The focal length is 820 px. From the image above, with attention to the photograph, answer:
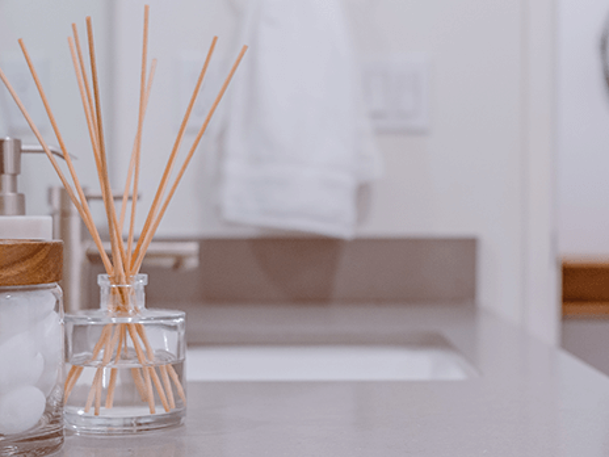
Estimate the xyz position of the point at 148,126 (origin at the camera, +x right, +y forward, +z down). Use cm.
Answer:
(-26, 137, -17)

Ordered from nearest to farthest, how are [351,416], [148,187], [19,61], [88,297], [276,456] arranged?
[276,456], [351,416], [88,297], [19,61], [148,187]

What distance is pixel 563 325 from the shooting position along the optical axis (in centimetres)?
159

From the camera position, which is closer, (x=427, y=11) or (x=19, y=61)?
(x=19, y=61)

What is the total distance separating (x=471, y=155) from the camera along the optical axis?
4.62ft

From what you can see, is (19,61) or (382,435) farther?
(19,61)

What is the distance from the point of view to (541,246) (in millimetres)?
1413

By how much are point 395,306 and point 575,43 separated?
1467mm

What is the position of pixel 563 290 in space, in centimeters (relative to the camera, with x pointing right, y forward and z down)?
(54, 178, 13)

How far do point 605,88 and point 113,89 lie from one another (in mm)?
1658

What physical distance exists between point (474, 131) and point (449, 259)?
0.22 m

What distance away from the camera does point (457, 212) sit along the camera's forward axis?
1412mm

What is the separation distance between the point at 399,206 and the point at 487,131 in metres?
0.19

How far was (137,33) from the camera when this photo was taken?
1364mm

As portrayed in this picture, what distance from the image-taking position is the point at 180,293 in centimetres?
135

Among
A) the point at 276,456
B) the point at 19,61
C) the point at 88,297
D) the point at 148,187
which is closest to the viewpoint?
the point at 276,456

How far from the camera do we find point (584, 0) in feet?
8.12

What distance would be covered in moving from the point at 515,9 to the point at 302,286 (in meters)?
0.59

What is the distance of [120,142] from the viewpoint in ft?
4.45

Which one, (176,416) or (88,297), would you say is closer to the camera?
(176,416)

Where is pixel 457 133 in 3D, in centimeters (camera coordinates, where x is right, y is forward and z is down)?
(26, 140, -16)

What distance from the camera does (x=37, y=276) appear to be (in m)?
0.46

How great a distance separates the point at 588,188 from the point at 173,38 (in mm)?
1651
